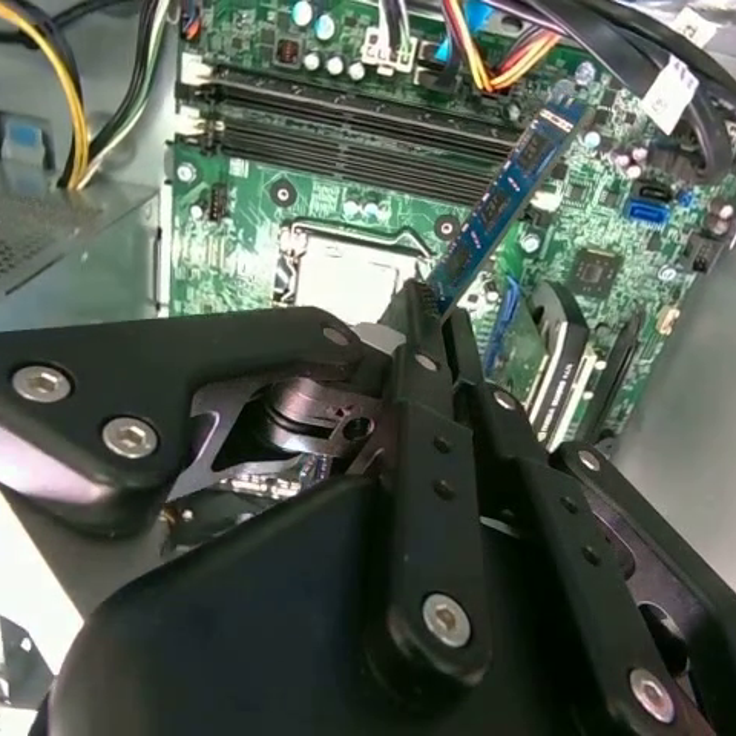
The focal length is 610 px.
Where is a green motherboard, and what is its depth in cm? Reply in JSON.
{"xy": [325, 200], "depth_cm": 27.3}
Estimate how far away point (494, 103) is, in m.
0.248
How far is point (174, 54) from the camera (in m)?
0.249
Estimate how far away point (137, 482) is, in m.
0.070
